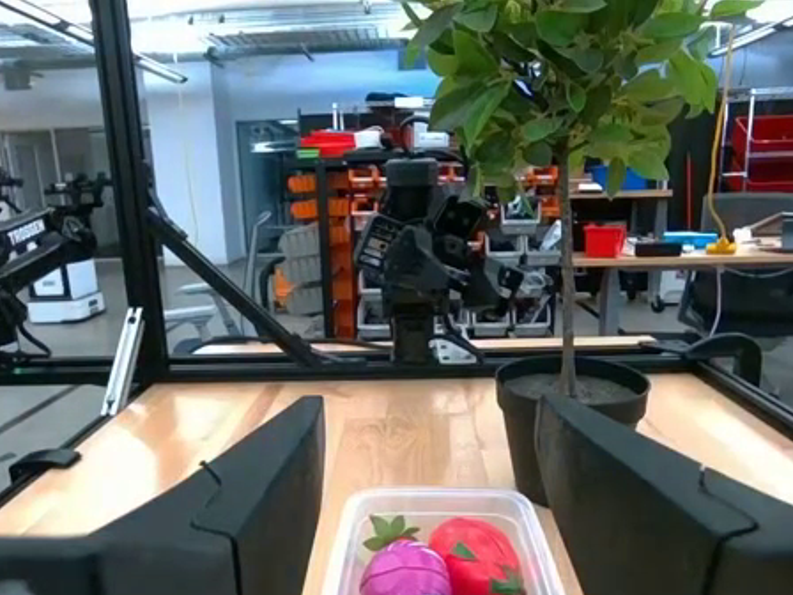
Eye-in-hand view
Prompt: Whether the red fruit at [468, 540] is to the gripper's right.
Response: yes

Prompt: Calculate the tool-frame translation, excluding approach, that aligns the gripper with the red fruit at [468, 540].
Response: 5 centimeters right, 20 centimeters down

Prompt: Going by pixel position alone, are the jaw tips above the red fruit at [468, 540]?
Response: yes

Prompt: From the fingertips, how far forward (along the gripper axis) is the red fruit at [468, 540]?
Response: 19 centimeters

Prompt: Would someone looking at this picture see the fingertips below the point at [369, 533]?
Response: no

